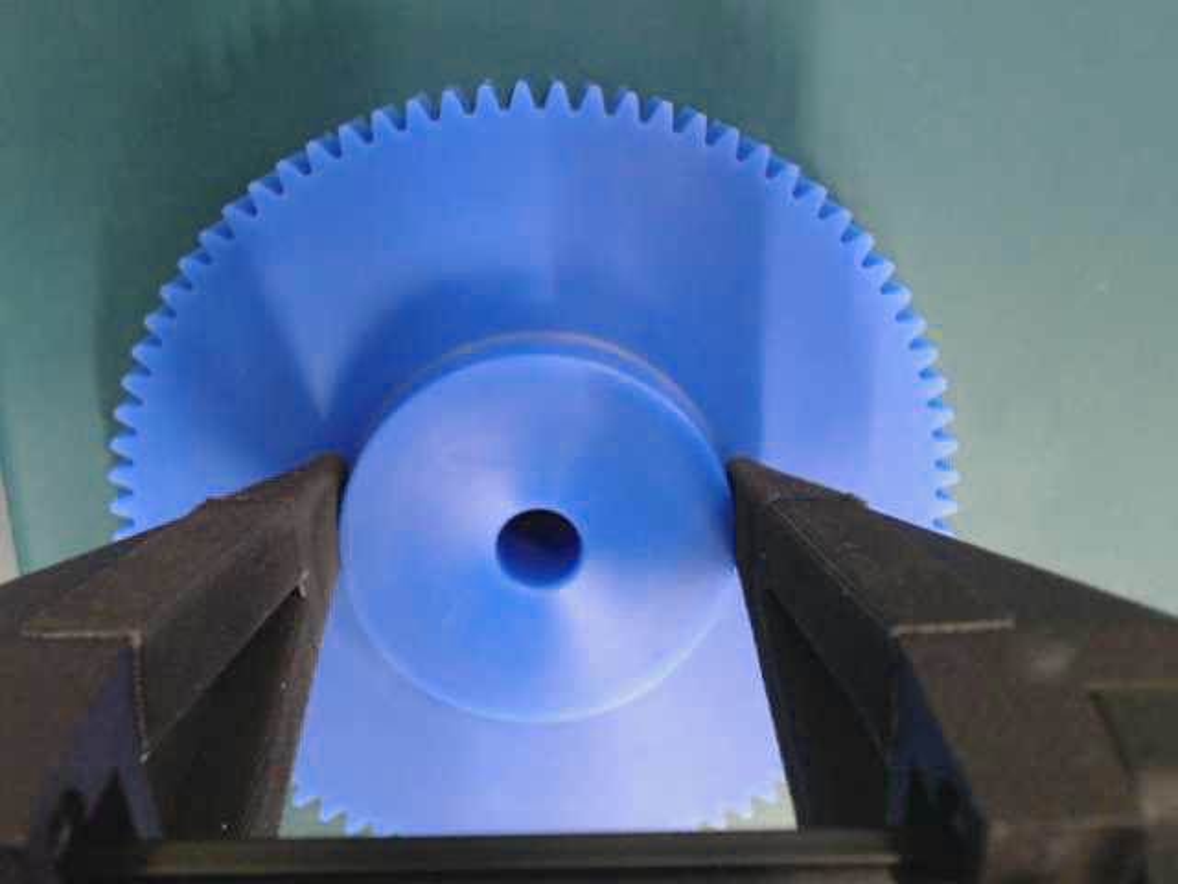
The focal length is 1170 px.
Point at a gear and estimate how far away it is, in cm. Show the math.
Pixel: (545, 308)
Edges: (331, 135), (770, 794)
Span in pixels = √((770 − 331)² + (794 − 135)²) = 792 px
Physical span ≈ 11.9 cm
Depth = focal length × physical span / span in pixels = 1170 × 11.9 / 792 = 17.6 cm
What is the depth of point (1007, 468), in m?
0.190
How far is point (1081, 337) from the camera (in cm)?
18.3
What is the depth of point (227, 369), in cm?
16.4
